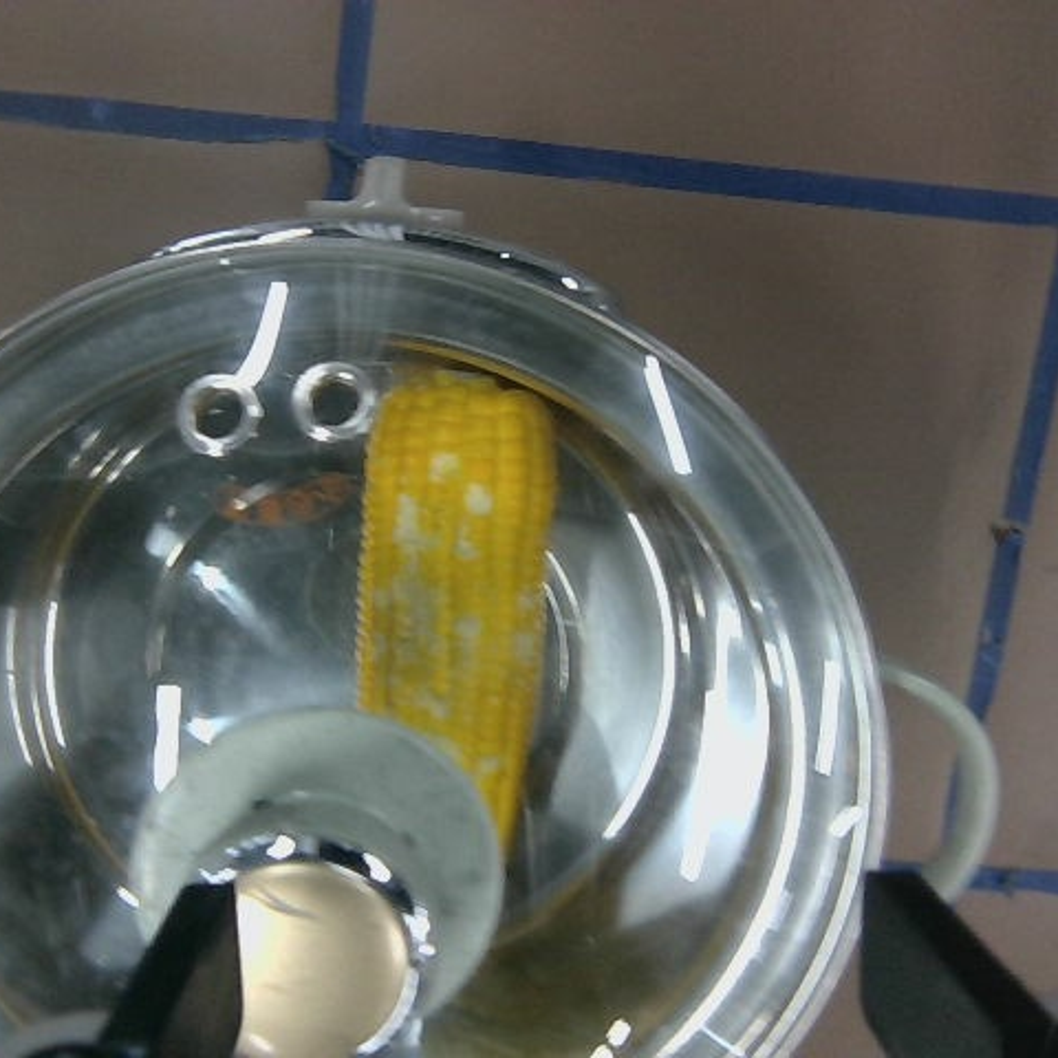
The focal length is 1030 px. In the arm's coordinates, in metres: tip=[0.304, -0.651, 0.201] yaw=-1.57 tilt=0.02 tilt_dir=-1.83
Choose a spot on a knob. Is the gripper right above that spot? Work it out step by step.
Knob: pixel (329, 942)
Going straight down, the gripper lands at: (506, 703)
Offset right in the picture ~ -0.034 m
Offset up in the picture ~ -0.009 m
Picture right, in the arm's axes = (cos(yaw), sin(yaw)) = (cos(-1.57), sin(-1.57)) = (0.001, -1.000)
Picture up, in the arm's axes = (-sin(yaw), cos(yaw)) = (1.000, 0.001)
Move = offset right * picture right + offset up * picture up = -0.034 * (0.001, -1.000) + (-0.009) * (1.000, 0.001) = (-0.009, 0.034) m
New position = tip + move = (0.304, -0.651) + (-0.009, 0.034) = (0.295, -0.617) m
Distance to move = sqrt((-0.009)**2 + 0.034**2) = 0.035 m
Lined up (within 0.02 m)? 0.035 >= 0.02, so no
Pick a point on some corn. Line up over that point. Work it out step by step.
Corn: pixel (450, 585)
Going straight down, the gripper lands at: (506, 703)
Offset right in the picture ~ -0.014 m
Offset up in the picture ~ 0.033 m
Picture right, in the arm's axes = (cos(yaw), sin(yaw)) = (cos(-1.57), sin(-1.57)) = (0.001, -1.000)
Picture up, in the arm's axes = (-sin(yaw), cos(yaw)) = (1.000, 0.001)
Move = offset right * picture right + offset up * picture up = -0.014 * (0.001, -1.000) + 0.033 * (1.000, 0.001) = (0.033, 0.014) m
New position = tip + move = (0.304, -0.651) + (0.033, 0.014) = (0.337, -0.637) m
Distance to move = sqrt(0.033**2 + 0.014**2) = 0.036 m
Already lined up (within 0.02 m)? 0.036 >= 0.02, so no
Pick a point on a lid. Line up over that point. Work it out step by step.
Lid: pixel (704, 662)
Going straight down, the gripper lands at: (506, 703)
Offset right in the picture ~ 0.056 m
Offset up in the picture ~ 0.005 m
Picture right, in the arm's axes = (cos(yaw), sin(yaw)) = (cos(-1.57), sin(-1.57)) = (0.001, -1.000)
Picture up, in the arm's axes = (-sin(yaw), cos(yaw)) = (1.000, 0.001)
Move = offset right * picture right + offset up * picture up = 0.056 * (0.001, -1.000) + 0.005 * (1.000, 0.001) = (0.005, -0.056) m
New position = tip + move = (0.304, -0.651) + (0.005, -0.056) = (0.309, -0.707) m
Distance to move = sqrt(0.005**2 + (-0.056)**2) = 0.056 m
Already lined up (within 0.02 m)? 0.056 >= 0.02, so no
